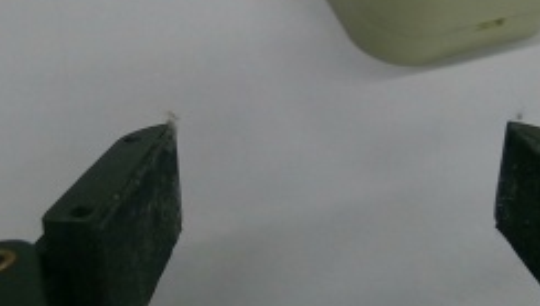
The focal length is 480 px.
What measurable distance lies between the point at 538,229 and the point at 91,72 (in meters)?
0.138

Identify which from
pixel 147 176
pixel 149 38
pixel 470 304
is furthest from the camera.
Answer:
pixel 149 38

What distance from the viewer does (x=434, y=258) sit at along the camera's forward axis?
132 mm

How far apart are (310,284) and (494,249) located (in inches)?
2.10

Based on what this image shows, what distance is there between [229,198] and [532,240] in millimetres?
79

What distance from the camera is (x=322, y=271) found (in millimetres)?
129

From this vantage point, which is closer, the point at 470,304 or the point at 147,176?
the point at 147,176

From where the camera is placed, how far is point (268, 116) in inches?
6.09

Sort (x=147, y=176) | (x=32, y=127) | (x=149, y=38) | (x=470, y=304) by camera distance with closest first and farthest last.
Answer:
(x=147, y=176) < (x=470, y=304) < (x=32, y=127) < (x=149, y=38)

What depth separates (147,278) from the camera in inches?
3.31

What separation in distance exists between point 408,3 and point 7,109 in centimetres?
13.0

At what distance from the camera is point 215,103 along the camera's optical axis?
0.157 m

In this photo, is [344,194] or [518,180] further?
[344,194]

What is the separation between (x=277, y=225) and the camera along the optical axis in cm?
13.5

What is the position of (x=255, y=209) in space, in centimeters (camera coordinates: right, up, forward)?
(-0.4, -1.6, 13.8)

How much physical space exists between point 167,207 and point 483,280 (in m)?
0.088

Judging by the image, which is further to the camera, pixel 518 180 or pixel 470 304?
pixel 470 304

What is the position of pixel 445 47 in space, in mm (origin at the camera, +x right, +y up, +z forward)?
(62, 37, 166)

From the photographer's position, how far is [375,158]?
14.8 centimetres

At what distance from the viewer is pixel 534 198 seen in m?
0.086

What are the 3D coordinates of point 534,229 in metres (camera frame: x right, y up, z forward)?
(0.049, -0.014, 0.087)

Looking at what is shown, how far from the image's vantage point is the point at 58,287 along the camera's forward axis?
6.9 cm
